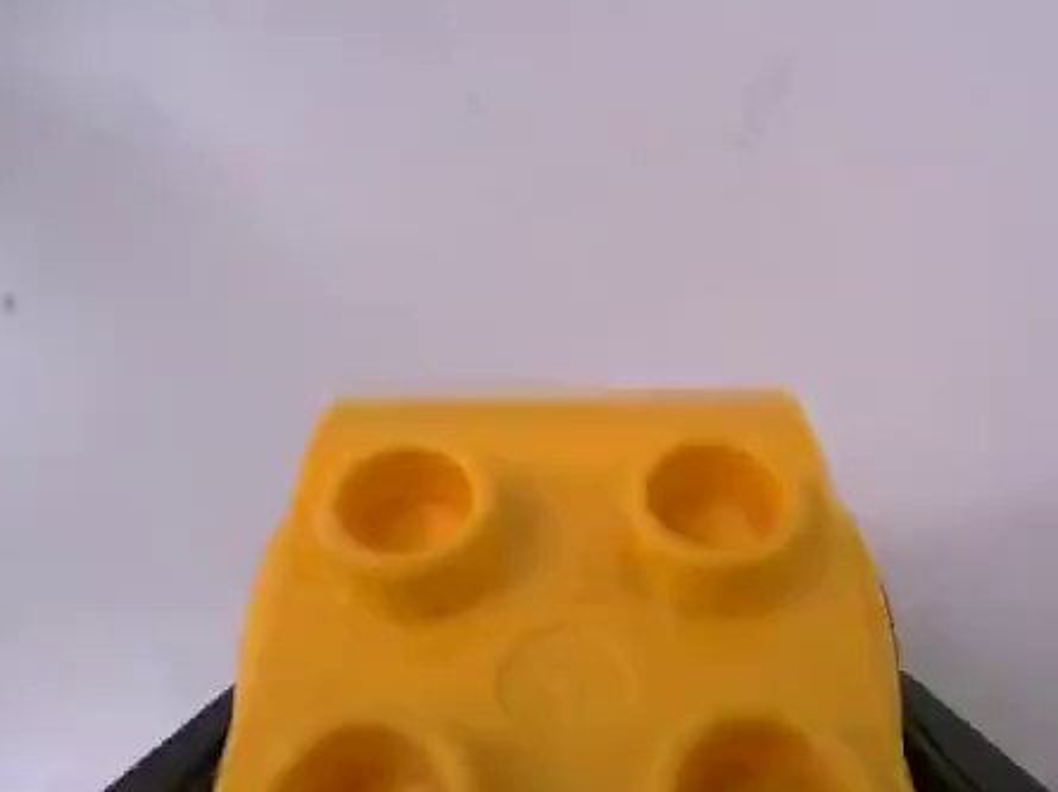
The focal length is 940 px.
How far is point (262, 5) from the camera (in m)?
0.254
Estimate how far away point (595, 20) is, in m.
0.196
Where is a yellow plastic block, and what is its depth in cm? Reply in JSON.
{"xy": [569, 662], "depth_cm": 6.5}
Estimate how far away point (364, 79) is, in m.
0.219
